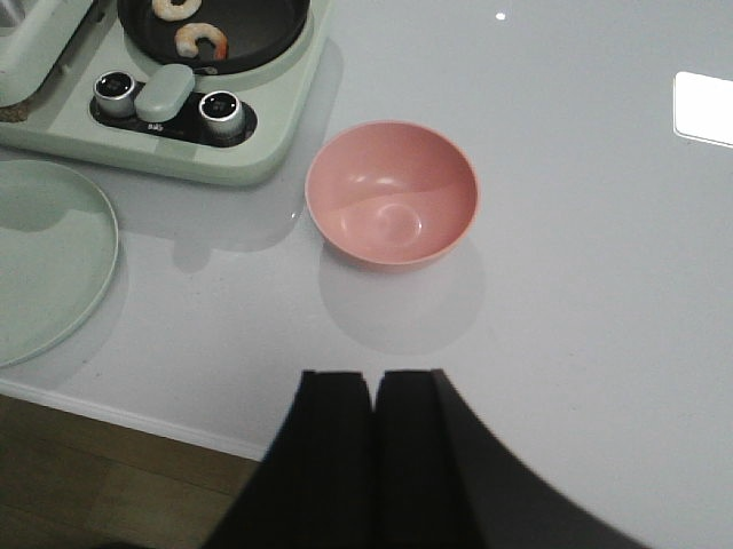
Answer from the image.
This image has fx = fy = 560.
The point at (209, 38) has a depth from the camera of 49.6cm.
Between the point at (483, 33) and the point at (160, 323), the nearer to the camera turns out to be the point at (160, 323).
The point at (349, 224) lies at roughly 46.7cm from the camera.
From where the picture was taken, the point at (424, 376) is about 11.3cm away.
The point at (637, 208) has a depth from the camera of 49.8cm.
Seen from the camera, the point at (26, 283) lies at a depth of 43.9cm.
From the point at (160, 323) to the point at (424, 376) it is 36.3cm.
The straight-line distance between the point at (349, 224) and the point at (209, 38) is 20.8cm.
